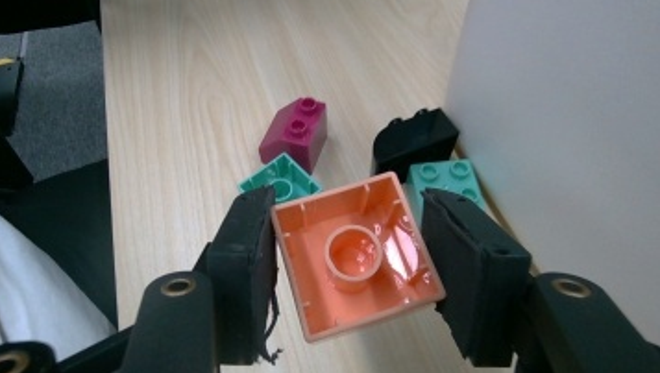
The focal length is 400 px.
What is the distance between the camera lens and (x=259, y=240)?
7.8 centimetres

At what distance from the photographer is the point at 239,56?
290 mm

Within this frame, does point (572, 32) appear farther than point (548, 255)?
No

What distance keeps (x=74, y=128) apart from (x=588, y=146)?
1229 mm

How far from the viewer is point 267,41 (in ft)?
0.978

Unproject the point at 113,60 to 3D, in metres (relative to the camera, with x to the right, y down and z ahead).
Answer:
(-0.161, -0.094, 0.292)

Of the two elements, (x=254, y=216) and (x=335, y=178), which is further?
(x=335, y=178)

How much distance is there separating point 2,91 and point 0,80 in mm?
57

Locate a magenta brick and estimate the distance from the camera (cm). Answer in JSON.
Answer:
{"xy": [296, 132], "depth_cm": 20.9}

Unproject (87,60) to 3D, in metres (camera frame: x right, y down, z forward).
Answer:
(-0.753, -0.394, 1.214)

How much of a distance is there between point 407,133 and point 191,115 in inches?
5.60

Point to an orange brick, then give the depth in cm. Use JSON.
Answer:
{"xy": [357, 252], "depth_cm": 9.9}

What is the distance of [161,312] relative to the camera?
61 millimetres

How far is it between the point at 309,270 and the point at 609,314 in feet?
0.191

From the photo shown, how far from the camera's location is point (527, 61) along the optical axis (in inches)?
5.87

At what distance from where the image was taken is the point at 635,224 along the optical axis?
0.127 m

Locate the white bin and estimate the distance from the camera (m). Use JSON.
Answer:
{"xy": [588, 109], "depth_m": 0.129}

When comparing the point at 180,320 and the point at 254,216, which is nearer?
the point at 180,320

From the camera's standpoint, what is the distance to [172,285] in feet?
0.223

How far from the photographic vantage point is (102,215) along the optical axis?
0.294 metres

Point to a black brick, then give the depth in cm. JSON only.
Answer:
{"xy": [415, 137], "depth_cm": 20.7}
